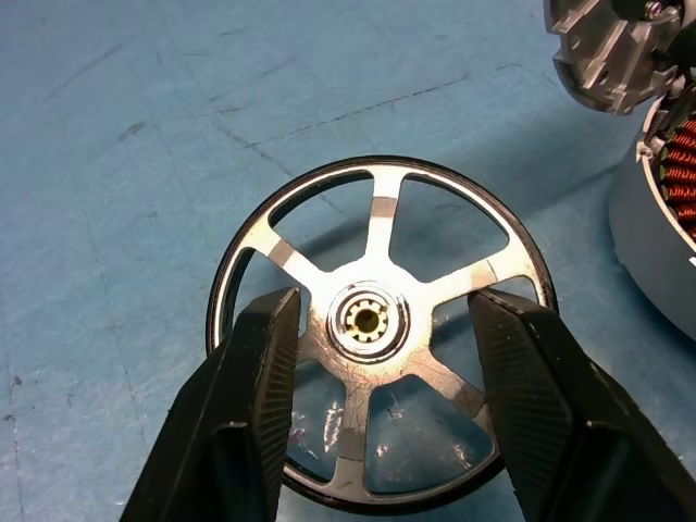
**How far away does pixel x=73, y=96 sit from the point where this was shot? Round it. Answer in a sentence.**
The camera sees pixel x=73, y=96 at a depth of 20 cm.

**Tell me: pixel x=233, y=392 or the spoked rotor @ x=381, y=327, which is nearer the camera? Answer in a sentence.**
Of pixel x=233, y=392 and the spoked rotor @ x=381, y=327, the one in front from the camera's view is pixel x=233, y=392.

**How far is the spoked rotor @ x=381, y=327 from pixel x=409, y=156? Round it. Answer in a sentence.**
The vector from the spoked rotor @ x=381, y=327 to pixel x=409, y=156 has a length of 8 cm.

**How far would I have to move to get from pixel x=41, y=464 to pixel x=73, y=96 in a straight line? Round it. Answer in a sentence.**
The distance from pixel x=41, y=464 to pixel x=73, y=96 is 16 cm.

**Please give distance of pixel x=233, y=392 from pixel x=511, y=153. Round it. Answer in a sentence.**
The Euclidean distance from pixel x=233, y=392 to pixel x=511, y=153 measures 13 cm.

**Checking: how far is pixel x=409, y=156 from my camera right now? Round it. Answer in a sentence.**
Measured from the camera, pixel x=409, y=156 is 16 cm away.

